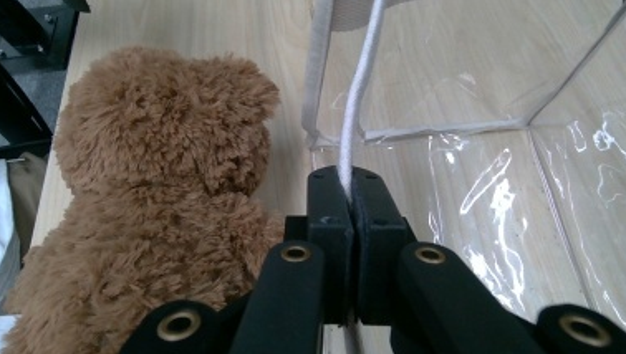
Operator: Based on this photo, what's the distance between point (x=43, y=28) and point (x=171, y=58)? Use centimetres. Number only.
Robot: 143.5
Operator: What is the distance between the camera and point (x=403, y=257)? Use centimetres. Number only.
Robot: 6.9
Operator: What distance separates point (x=14, y=219) from point (x=50, y=303)? Use centimetres. Number only.
Robot: 30.1
Operator: Does point (x=43, y=28) sit beyond the 300 centimeters mark from the camera?
Robot: No.
Operator: Distance, point (x=55, y=96) to point (x=563, y=47)? Use centimetres. Number only.
Robot: 136.6
